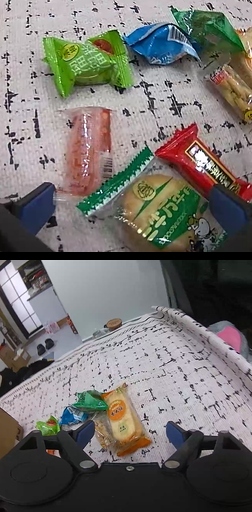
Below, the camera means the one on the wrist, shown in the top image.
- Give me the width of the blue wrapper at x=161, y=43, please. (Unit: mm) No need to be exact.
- approx. 33 mm
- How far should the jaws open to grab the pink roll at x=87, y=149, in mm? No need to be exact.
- approx. 27 mm
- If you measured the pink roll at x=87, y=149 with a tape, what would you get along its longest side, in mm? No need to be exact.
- approx. 53 mm
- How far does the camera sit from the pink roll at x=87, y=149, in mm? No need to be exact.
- approx. 154 mm
